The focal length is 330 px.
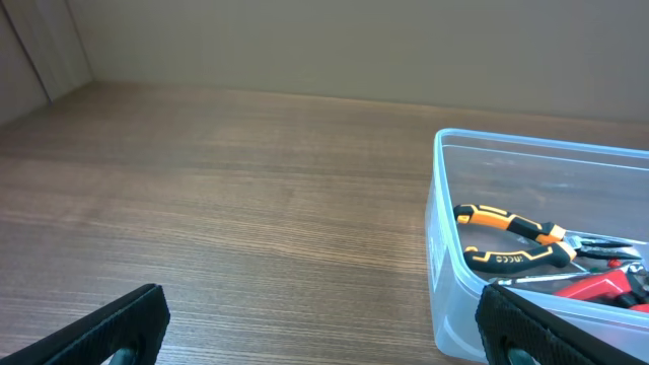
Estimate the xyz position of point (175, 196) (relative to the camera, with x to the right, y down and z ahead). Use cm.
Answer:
(-17.3, 1.4, 37.9)

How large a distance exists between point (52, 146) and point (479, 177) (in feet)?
1.815

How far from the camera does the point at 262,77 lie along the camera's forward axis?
2.034ft

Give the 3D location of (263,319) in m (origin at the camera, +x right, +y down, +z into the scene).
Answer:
(-0.050, 0.109, 0.262)

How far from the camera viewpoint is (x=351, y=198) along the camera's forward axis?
38.6 cm

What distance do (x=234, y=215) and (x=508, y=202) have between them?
28.3 centimetres

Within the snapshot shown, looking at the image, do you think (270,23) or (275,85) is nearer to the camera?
(270,23)

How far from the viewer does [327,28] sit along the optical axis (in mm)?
551

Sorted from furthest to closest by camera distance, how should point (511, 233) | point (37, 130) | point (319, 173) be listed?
point (37, 130) → point (319, 173) → point (511, 233)

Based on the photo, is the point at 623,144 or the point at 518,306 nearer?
the point at 518,306

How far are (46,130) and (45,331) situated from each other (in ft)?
1.237

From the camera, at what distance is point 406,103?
60.4cm

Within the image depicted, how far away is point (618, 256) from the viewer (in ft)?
1.012

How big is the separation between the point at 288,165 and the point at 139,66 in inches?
16.83

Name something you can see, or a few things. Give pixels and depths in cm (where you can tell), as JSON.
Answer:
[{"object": "yellow-handled pliers", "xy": [507, 223], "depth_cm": 33.0}, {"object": "red-handled pliers", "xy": [608, 287], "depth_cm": 26.0}, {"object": "container", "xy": [437, 203]}]

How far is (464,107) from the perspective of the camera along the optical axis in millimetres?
600

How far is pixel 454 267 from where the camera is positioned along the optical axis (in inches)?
7.63

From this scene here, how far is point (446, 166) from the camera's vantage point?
1.049 feet
